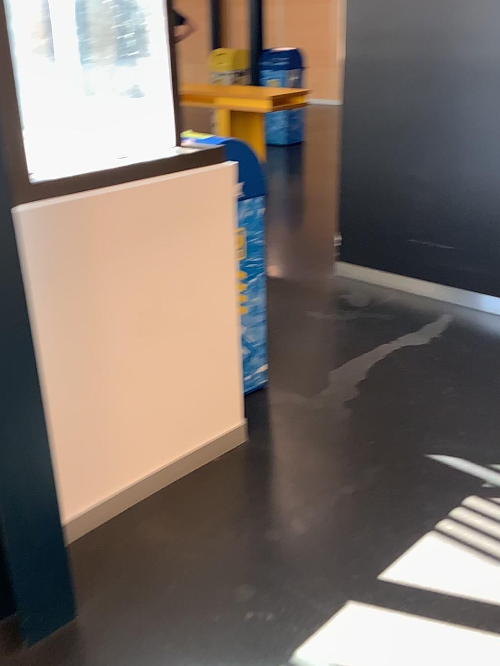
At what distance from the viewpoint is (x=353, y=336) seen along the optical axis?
3780 millimetres

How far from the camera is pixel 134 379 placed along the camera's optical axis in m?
2.46

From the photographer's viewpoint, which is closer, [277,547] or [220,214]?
[277,547]

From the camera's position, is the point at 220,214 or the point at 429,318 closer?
the point at 220,214

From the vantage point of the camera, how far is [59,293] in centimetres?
216

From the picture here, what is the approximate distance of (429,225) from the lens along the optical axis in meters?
4.08

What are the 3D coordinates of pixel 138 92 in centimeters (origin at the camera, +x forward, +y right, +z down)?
(236, -35, -74)

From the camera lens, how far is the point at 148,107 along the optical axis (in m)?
2.41

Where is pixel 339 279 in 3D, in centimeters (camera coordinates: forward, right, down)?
(450, 53, -32)

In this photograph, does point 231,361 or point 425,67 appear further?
point 425,67

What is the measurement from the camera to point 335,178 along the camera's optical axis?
4.43 m

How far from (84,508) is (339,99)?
9.17 feet

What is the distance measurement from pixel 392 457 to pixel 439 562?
1.92ft

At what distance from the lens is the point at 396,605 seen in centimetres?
208

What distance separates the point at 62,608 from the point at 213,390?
3.25ft

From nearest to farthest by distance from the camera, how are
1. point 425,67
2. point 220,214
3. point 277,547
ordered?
point 277,547 → point 220,214 → point 425,67

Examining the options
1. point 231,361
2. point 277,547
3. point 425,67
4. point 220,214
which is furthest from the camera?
point 425,67

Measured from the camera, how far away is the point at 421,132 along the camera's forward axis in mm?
3932

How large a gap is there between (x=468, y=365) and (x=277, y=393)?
2.94ft

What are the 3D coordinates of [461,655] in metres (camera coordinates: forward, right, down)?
(1.91, 0.53, 0.81)

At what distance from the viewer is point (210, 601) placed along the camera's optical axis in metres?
2.12

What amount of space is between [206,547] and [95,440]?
0.48 metres

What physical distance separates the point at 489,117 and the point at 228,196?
165cm
